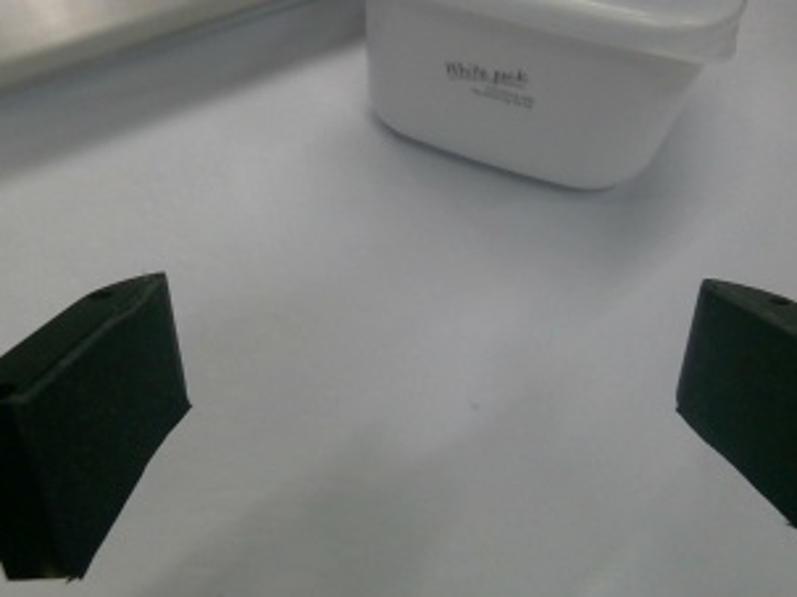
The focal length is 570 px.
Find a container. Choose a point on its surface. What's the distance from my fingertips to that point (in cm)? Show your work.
Where the fingertips would meet: pixel (443, 326), depth ≈ 11.2 cm
Container: pixel (545, 85), depth ≈ 16.7 cm
Ahead = object depth - fingertip depth = 16.7 - 11.2 = 5.5 cm
Right of the fingertips ≈ 3.5 cm
Down from the fingertips ≈ -7.0 cm
Straight-line distance = sqrt(ahead^2 + right^2 + down^2) = sqrt(5.5^2 + 3.5^2 + (-7.0)^2) = 9.6 cm
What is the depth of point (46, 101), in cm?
21.5
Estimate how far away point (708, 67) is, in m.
0.253
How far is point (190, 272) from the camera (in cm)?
17.0
